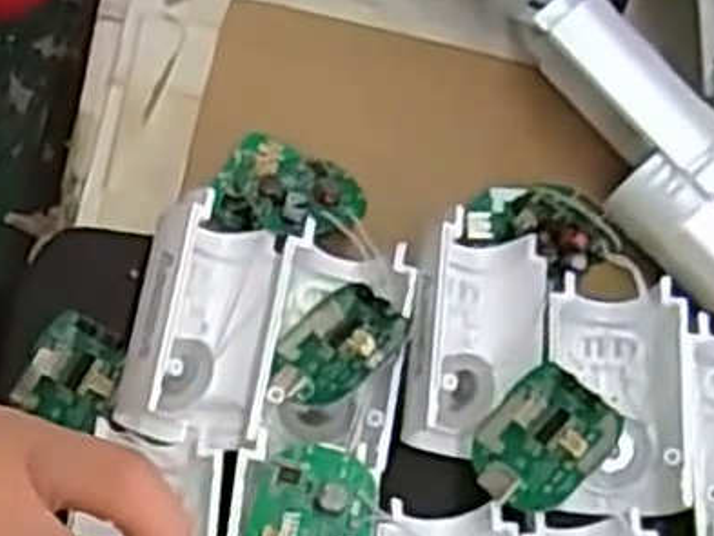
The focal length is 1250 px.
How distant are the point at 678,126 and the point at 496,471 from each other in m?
0.108

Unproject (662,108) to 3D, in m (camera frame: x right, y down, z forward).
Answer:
(0.082, -0.043, 0.337)

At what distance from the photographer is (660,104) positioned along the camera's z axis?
338mm

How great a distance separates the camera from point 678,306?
0.320m

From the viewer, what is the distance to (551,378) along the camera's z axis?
0.305 m

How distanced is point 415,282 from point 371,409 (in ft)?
0.113

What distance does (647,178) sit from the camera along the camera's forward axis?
0.337 m

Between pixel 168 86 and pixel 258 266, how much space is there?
69 mm

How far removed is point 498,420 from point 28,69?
92.8cm

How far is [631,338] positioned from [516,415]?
0.152 feet

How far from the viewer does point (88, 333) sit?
1.023 ft

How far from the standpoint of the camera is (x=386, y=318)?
12.00 inches

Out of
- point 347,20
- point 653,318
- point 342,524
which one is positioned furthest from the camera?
point 347,20

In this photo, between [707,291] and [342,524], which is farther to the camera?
[707,291]

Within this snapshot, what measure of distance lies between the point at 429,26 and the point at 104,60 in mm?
97

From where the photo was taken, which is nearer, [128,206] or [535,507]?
[535,507]

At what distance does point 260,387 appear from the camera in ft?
0.987

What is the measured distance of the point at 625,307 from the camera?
331 mm

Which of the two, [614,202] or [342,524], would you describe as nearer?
[342,524]

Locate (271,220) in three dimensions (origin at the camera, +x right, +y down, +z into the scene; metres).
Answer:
(-0.022, -0.012, 0.327)

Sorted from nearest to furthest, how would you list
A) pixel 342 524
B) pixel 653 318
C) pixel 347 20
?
pixel 342 524
pixel 653 318
pixel 347 20

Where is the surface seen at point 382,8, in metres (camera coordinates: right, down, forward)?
(0.008, -0.078, 0.375)

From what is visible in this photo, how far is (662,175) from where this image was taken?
0.336 m
